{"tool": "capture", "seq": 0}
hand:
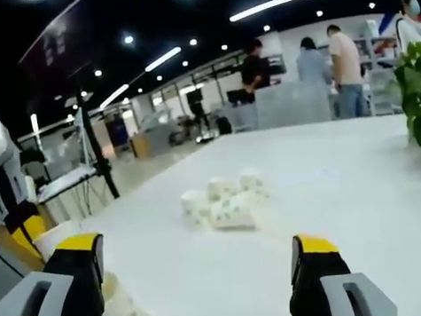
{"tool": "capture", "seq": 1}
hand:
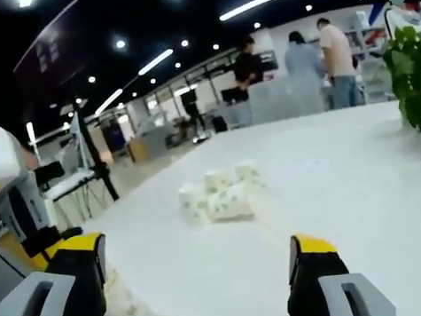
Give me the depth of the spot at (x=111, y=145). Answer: 5261 mm.
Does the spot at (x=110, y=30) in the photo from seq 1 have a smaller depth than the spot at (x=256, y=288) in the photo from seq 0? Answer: No.
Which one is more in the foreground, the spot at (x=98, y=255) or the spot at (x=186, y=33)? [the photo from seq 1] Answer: The spot at (x=98, y=255).
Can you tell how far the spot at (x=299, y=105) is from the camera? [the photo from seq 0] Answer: 1011 mm.
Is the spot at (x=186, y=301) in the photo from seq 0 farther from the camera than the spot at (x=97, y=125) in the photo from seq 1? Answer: No.
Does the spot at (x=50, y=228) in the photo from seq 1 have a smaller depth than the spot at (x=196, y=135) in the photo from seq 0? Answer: Yes.
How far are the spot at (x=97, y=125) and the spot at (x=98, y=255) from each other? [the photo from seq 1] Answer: 5970 mm.
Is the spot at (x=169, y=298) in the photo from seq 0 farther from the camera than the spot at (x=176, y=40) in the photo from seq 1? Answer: No.
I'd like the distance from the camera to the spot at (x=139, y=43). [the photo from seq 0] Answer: 3386 mm.
